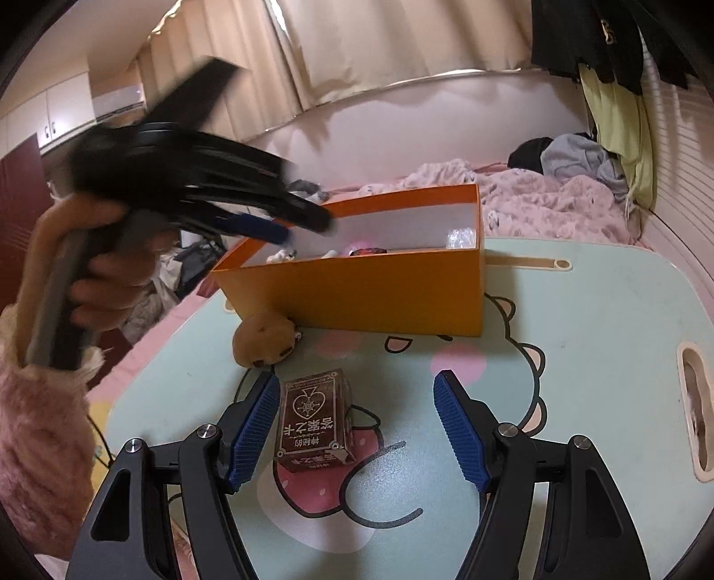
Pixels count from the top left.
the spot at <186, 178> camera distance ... 0.104 metres
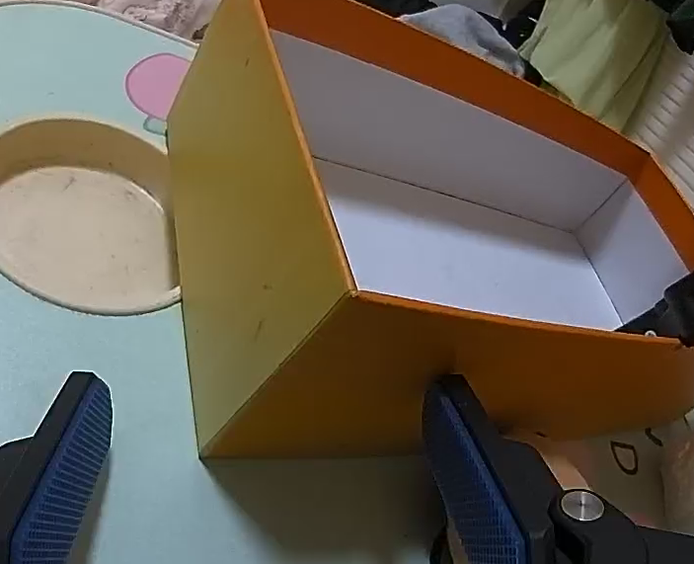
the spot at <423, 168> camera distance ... 0.265 metres
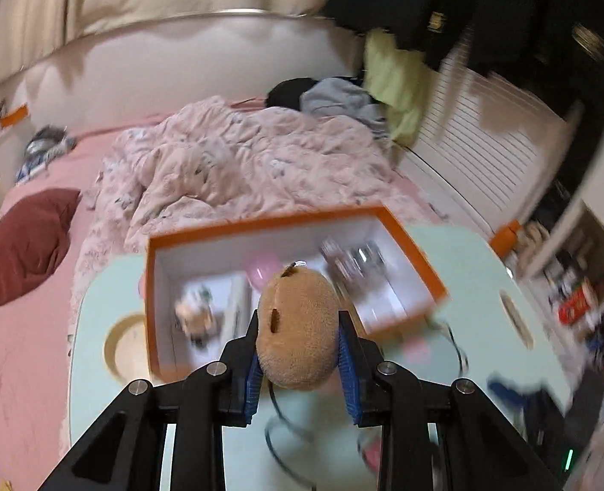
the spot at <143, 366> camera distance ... 0.194 metres
